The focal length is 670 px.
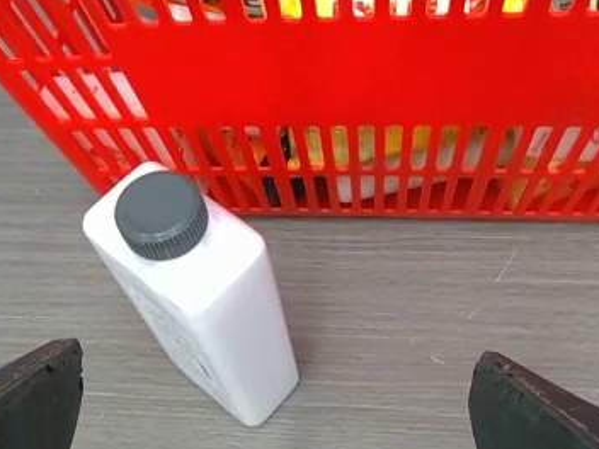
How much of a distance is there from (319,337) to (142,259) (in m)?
0.18

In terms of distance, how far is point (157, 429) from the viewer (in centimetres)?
38.8

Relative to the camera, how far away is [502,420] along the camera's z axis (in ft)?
0.41

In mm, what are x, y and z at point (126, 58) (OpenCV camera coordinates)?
(-82, -78, 320)

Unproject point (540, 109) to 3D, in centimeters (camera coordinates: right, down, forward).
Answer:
(11.8, -5.6, 33.5)

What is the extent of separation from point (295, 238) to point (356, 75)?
15.5cm

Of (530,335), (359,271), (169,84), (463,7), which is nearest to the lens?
(463,7)

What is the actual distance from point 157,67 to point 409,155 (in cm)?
14.4

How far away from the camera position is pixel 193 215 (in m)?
0.25

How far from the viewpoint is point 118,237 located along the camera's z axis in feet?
0.88

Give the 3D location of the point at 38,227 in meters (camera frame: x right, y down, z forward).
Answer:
(-0.189, 0.002, 0.479)

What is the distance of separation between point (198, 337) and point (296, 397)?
139 millimetres

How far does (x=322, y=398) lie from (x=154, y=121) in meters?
0.18

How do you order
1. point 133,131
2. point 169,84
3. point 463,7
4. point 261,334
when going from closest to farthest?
1. point 463,7
2. point 261,334
3. point 169,84
4. point 133,131

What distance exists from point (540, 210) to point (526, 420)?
33.4cm

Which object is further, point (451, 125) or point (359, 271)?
point (359, 271)

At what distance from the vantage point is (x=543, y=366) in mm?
388

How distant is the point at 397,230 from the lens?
0.45m

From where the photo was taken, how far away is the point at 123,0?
0.28 m

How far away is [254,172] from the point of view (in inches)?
15.86

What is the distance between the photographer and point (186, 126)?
0.37 metres

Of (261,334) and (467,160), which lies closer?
(261,334)
